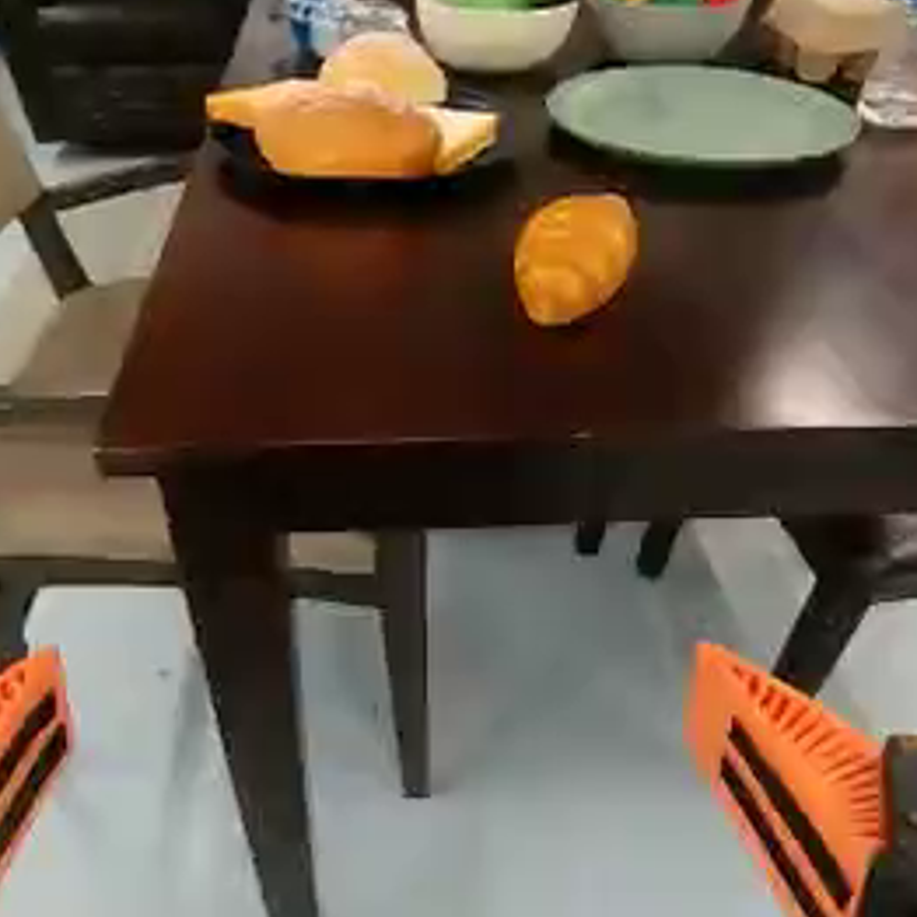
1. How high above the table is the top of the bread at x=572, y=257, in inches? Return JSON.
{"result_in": 1.6}
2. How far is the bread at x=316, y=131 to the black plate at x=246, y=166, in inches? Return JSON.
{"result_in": 3.5}
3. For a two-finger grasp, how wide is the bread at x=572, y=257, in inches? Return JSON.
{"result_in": 2.7}
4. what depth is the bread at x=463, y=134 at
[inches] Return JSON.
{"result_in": 25.8}
